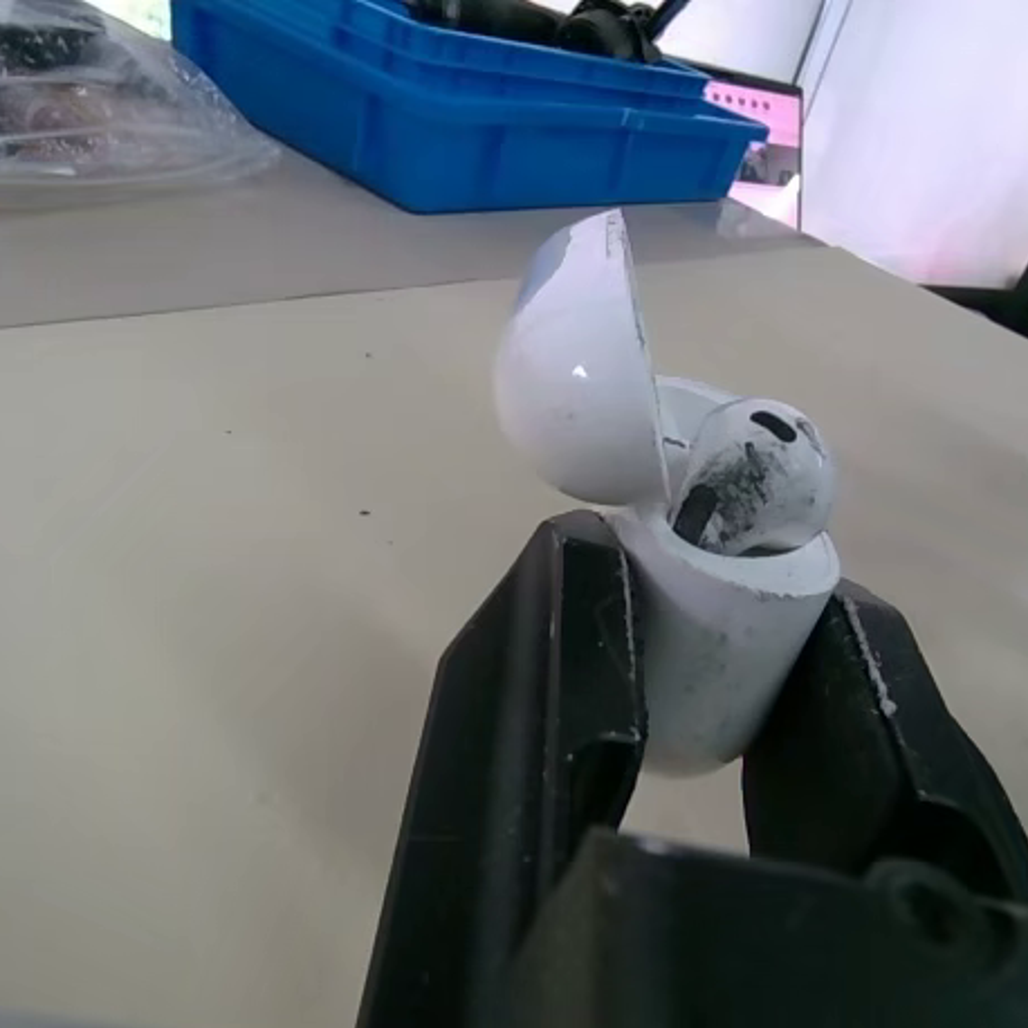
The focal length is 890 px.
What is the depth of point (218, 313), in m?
0.30
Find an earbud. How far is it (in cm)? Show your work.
Position in the image: (759, 483)
Endpoints: (689, 460), (830, 503)
Apparent size = √((830 − 689)² + (503 − 460)²) = 147 px
Actual size ≈ 1.3 cm
Distance from the camera = focal length × actual size ÷ apparent size = 890 × 1.3 ÷ 147 = 7.9 cm
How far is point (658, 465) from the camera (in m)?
0.07
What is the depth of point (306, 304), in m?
0.32
